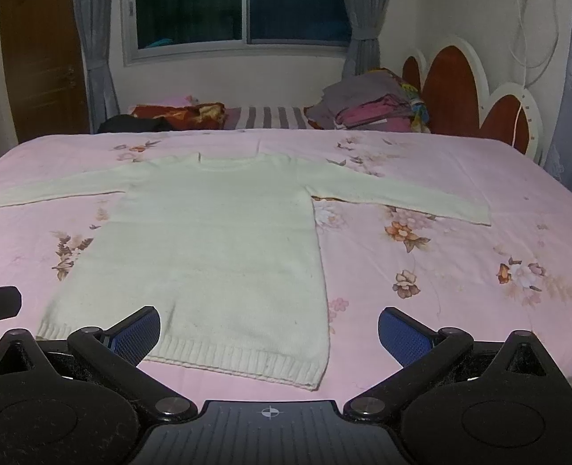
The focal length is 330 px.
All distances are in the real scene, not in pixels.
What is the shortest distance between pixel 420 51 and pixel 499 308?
1.968 m

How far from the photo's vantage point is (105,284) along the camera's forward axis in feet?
1.116

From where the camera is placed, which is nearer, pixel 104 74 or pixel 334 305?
pixel 334 305

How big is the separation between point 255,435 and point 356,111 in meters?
1.751

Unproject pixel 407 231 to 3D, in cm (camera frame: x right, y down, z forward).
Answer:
(17.1, -0.2, 44.3)

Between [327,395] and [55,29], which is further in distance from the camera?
[55,29]

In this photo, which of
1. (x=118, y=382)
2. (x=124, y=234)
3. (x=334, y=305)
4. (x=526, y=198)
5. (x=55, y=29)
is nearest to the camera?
(x=118, y=382)

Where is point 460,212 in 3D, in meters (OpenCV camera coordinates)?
(0.290, -0.033, 0.493)

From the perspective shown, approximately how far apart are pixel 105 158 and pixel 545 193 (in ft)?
3.492

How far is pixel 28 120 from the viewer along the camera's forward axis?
6.263 ft

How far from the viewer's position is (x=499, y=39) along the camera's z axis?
104.3 centimetres

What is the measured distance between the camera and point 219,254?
392 millimetres

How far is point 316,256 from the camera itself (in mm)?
391

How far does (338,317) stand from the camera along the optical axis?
1.034 feet

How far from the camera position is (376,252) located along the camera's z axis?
403mm

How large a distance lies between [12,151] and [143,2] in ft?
5.392

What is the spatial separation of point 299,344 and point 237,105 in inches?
84.47

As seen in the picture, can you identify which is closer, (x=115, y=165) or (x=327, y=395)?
(x=327, y=395)

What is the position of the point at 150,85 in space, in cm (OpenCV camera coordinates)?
(-93.8, -102.9, 200.5)

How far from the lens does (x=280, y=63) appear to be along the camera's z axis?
2.039 meters

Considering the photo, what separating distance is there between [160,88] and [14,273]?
2038 mm

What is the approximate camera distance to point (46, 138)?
856 millimetres

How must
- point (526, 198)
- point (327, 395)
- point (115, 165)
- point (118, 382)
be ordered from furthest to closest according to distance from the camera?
point (115, 165) > point (526, 198) > point (327, 395) > point (118, 382)
